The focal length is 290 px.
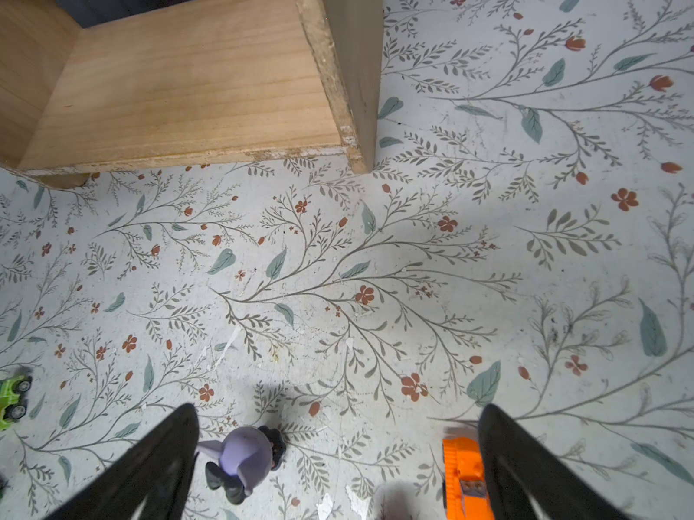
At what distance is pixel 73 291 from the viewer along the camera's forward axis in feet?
1.08

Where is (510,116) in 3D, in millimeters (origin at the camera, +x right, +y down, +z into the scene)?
(148, -122, 265)

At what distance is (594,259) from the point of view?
0.719 feet

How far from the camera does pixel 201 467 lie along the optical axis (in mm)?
243

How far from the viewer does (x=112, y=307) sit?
0.31m

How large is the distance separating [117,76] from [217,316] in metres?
0.28

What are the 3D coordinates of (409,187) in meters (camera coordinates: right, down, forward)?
(0.057, -0.063, 0.269)

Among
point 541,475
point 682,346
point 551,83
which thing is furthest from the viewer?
point 551,83

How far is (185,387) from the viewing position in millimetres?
265

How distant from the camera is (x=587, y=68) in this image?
0.26 m

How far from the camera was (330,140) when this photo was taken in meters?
0.22

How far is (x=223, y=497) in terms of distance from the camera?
0.23 metres

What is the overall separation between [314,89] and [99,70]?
0.28m

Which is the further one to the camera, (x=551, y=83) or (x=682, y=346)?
(x=551, y=83)

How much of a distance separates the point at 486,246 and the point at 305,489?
224mm

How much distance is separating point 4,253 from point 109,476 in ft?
1.70

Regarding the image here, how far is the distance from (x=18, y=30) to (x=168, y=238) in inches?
10.61

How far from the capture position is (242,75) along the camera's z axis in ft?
0.87

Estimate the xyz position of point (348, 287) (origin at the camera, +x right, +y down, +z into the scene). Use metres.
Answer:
(0.000, 0.022, 0.257)

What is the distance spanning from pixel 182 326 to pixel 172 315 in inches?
0.68

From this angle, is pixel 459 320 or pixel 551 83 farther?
pixel 551 83

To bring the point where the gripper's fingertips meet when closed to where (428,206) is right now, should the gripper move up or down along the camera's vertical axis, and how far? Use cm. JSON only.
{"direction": "up", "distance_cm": 9.3}

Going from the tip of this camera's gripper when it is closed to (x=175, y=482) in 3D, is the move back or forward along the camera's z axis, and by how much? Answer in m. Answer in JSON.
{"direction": "back", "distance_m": 0.019}

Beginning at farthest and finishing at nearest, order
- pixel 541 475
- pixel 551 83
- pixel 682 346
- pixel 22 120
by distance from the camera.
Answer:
pixel 22 120 > pixel 551 83 > pixel 682 346 > pixel 541 475

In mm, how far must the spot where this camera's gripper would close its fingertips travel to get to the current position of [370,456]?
151

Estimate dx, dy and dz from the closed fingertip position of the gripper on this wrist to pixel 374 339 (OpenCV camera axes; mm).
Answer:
(26, 12, 144)

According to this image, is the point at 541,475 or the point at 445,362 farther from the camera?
the point at 445,362
